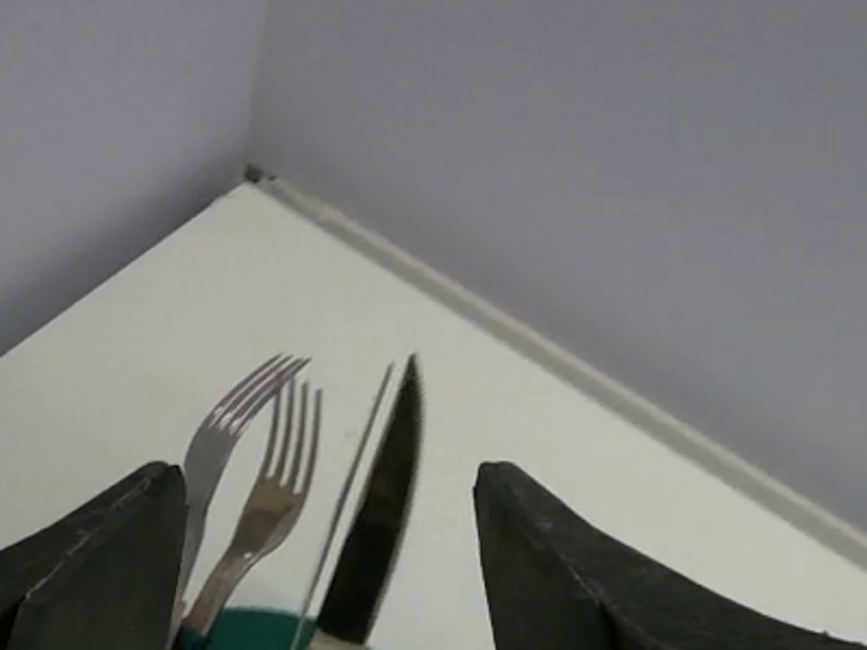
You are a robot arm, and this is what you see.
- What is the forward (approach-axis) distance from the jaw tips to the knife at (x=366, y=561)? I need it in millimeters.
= 34
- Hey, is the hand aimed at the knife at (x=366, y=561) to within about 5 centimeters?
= no
